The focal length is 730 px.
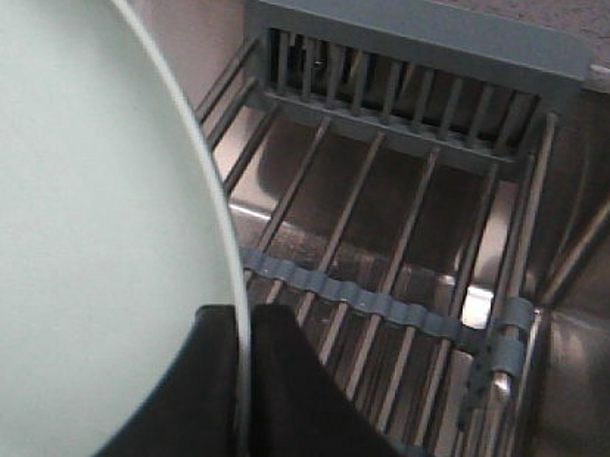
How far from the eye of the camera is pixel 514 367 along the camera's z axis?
0.981 ft

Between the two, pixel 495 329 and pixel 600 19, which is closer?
pixel 495 329

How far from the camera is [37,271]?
142 millimetres

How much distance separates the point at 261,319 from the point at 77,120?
0.058 m

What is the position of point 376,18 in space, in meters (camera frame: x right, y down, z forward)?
(0.039, -0.117, 0.400)

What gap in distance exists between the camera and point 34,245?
141 mm

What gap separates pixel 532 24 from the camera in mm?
398

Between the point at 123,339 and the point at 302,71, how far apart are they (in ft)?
1.072

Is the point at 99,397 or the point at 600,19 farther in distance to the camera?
the point at 600,19

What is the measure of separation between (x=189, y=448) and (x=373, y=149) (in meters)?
0.395

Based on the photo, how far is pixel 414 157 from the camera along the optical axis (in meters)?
0.463

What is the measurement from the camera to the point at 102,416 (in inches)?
5.46

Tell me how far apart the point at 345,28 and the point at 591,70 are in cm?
13.0

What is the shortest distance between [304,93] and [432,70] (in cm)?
9.0

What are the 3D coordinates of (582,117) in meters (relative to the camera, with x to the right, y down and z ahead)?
(0.148, -0.060, 0.400)

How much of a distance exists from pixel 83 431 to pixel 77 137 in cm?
5.6

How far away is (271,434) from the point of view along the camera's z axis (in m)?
0.083

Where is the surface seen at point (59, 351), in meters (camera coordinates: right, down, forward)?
(-0.048, 0.024, 0.141)

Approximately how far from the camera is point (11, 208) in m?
0.141

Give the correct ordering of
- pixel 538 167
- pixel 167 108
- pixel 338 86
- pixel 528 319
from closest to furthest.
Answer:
pixel 167 108 < pixel 528 319 < pixel 538 167 < pixel 338 86

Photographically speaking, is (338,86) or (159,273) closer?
(159,273)

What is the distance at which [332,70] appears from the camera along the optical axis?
0.430 metres

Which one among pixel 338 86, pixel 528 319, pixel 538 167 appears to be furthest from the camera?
pixel 338 86
